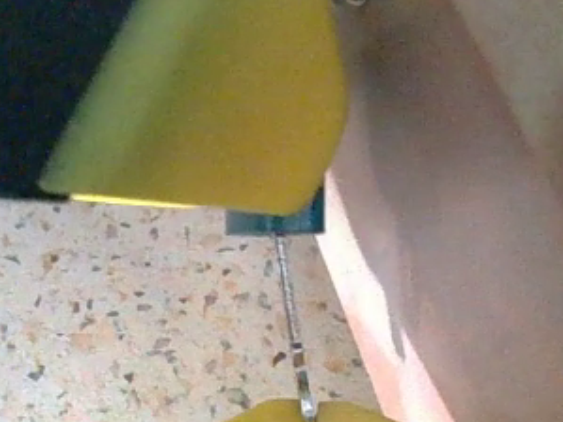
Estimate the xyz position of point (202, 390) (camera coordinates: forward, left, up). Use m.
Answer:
(0.163, 0.017, -0.039)

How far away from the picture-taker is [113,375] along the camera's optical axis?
165mm

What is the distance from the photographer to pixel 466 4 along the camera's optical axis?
0.208ft

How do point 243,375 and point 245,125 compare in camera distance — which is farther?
point 243,375

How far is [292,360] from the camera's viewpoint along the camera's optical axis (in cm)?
16.5

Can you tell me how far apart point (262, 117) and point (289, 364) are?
0.366 feet

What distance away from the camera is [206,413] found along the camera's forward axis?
6.38 inches

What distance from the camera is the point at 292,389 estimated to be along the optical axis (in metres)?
0.16

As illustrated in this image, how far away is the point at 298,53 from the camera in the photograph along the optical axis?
62mm

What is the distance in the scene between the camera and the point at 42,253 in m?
0.17

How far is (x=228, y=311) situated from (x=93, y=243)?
36 mm

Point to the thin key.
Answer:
[292, 309]

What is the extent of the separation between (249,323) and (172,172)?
118 mm

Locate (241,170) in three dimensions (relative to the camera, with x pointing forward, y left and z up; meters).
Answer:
(0.061, 0.003, 0.003)

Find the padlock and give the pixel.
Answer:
[275,219]

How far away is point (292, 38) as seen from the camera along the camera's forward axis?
2.35 inches

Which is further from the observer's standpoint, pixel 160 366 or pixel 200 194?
pixel 160 366

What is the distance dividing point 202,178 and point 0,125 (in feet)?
0.06

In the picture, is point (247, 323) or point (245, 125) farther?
point (247, 323)
